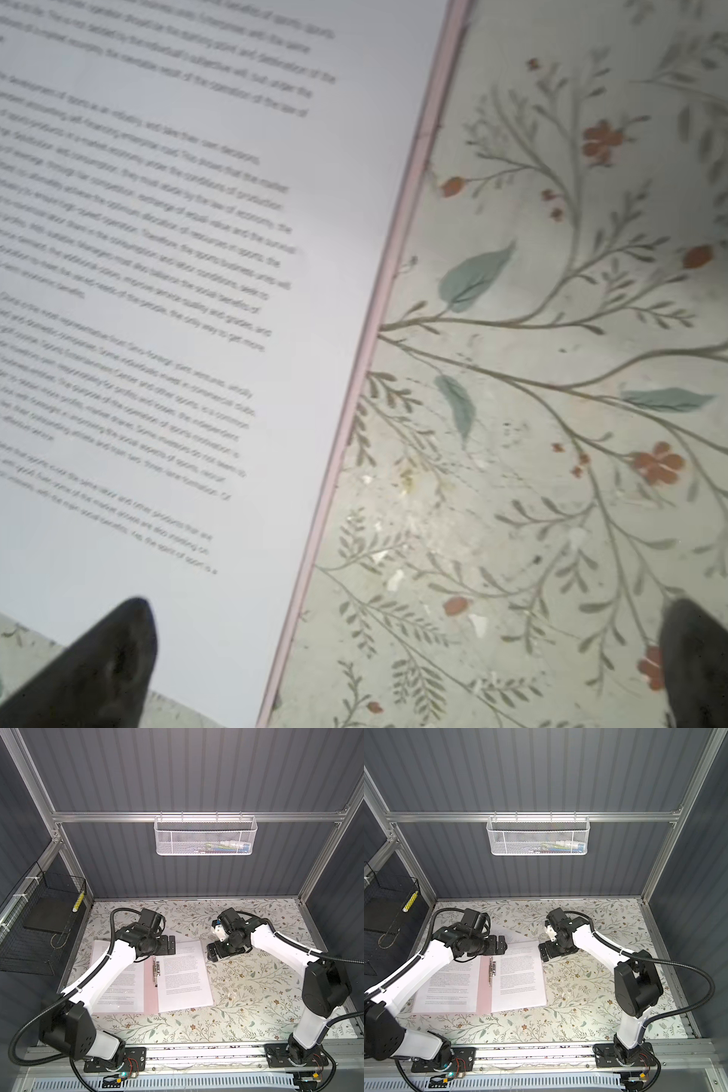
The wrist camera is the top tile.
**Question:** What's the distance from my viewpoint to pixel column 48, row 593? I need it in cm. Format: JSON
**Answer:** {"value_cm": 26.2}

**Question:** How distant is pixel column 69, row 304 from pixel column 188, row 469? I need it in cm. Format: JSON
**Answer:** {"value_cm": 8.3}

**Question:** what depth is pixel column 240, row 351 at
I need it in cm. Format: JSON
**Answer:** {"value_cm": 20.9}

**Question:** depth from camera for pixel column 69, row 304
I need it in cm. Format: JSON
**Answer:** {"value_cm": 22.8}

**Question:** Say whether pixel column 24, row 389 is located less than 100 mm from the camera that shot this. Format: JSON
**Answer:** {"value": false}

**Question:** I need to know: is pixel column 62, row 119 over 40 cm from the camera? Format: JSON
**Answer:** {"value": false}

